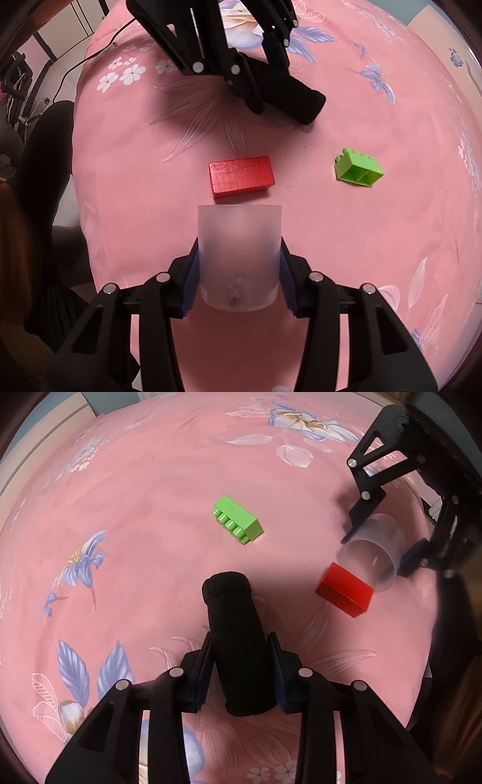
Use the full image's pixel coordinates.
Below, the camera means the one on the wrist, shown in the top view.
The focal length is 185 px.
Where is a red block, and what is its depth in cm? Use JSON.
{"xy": [241, 176], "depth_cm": 11.3}
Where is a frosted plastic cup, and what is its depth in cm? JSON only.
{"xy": [239, 256], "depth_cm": 8.0}
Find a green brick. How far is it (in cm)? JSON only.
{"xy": [358, 169], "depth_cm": 12.8}
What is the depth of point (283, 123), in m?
0.143
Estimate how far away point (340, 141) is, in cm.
14.6
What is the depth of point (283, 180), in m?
0.134
